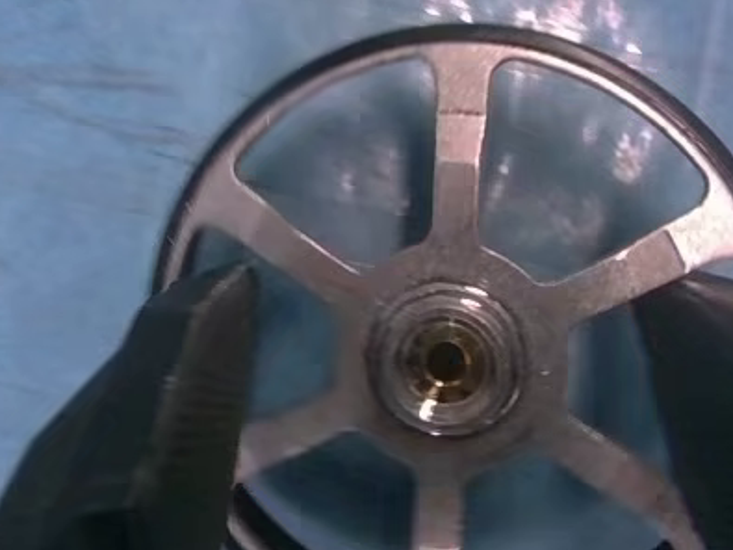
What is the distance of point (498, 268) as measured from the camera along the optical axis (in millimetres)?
95

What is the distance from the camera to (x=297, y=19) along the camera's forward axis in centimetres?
12.6

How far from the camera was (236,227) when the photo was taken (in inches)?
4.15

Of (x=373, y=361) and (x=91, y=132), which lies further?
(x=91, y=132)

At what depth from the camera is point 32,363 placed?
0.13 m

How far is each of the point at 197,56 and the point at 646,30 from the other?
0.257 ft

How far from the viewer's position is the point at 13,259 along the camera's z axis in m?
0.13

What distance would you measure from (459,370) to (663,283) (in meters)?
0.03

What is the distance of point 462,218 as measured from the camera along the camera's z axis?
0.316 ft

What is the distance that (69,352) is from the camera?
13.0cm

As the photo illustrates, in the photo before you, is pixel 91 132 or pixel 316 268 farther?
pixel 91 132

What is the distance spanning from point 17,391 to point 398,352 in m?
0.08

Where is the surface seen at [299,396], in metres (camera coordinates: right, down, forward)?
(-0.011, 0.020, 0.125)

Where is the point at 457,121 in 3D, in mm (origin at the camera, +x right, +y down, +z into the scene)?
(12, -21, 97)

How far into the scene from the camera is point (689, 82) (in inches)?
4.85

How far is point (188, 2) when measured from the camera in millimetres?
127

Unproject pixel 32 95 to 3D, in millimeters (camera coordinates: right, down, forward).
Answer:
(-60, -32, 129)

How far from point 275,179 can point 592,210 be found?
0.05 m

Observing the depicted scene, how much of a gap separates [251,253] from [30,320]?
42mm

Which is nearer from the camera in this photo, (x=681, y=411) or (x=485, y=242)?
(x=681, y=411)

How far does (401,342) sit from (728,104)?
0.242ft
